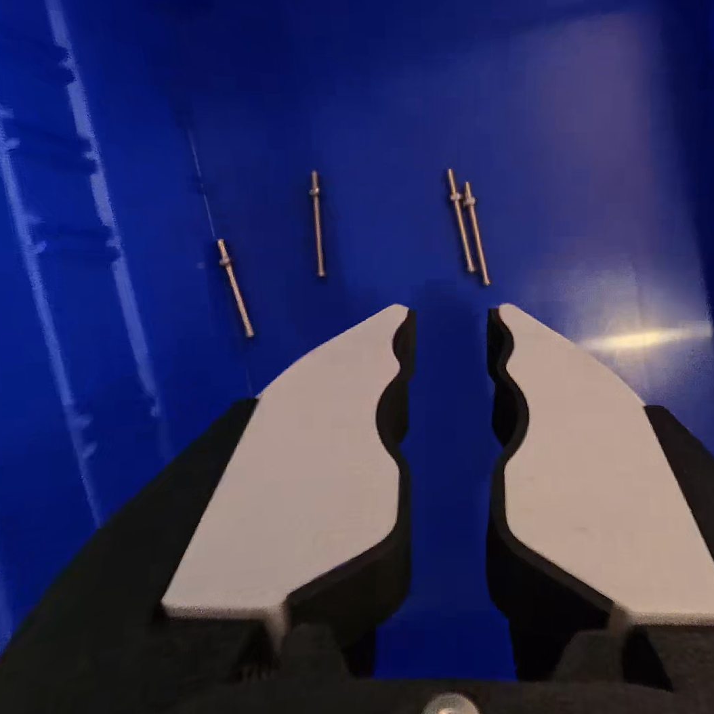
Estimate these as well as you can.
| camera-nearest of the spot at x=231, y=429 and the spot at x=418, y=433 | The spot at x=231, y=429 |
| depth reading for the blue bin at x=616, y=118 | 17.3 centimetres |
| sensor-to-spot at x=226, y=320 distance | 20.8 centimetres |
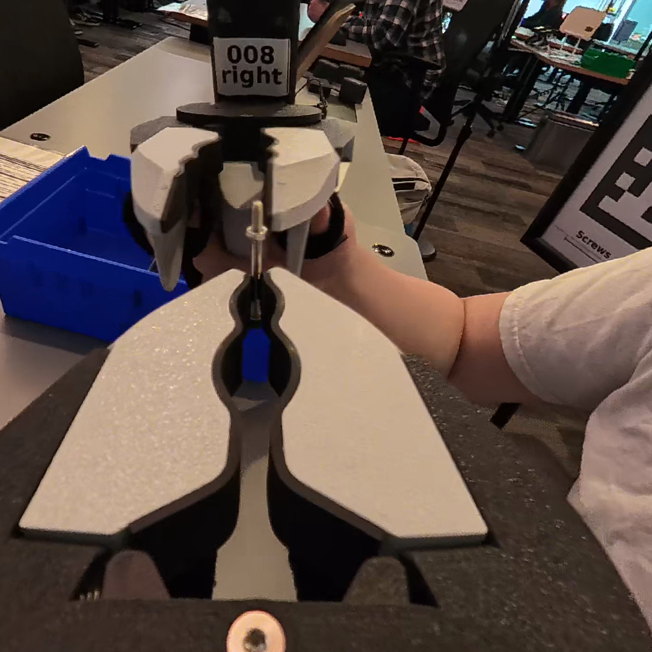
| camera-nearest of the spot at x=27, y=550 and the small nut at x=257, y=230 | The spot at x=27, y=550 |
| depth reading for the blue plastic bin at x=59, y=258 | 37.4 centimetres |
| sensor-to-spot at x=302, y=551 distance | 7.7 centimetres |
